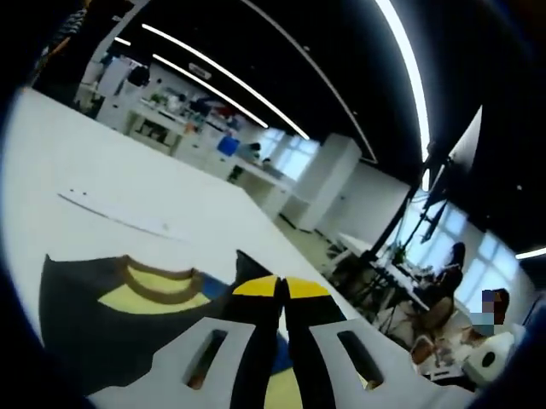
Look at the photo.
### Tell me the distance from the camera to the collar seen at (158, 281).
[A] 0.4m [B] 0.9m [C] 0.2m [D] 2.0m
[C]

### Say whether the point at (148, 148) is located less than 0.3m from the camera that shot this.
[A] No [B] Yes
[A]

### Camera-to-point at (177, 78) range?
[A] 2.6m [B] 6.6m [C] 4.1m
[C]

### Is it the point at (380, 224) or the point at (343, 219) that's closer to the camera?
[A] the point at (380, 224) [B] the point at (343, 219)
[A]

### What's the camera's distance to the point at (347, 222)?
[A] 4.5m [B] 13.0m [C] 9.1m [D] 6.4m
[A]

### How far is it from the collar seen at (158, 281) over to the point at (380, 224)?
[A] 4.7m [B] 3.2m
[A]

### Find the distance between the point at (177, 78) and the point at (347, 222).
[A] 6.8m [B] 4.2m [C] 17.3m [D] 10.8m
[A]

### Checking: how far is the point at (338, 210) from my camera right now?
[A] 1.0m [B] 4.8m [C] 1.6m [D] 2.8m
[B]

